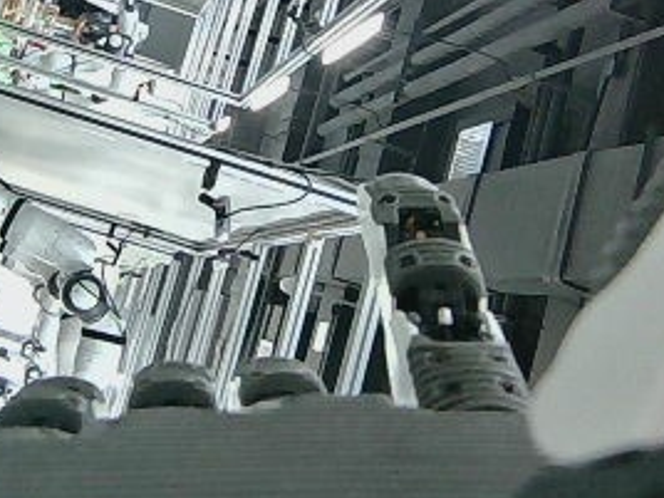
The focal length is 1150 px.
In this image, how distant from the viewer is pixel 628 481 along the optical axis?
8.6 cm

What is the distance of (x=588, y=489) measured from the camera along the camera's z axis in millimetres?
88

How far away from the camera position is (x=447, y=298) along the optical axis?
208mm

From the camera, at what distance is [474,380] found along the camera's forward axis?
0.179m

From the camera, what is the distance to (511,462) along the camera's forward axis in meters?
0.119

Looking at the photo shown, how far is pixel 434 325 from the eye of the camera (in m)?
0.203

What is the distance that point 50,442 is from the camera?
105mm

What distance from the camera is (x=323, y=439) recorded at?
117mm

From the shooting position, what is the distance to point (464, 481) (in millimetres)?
113
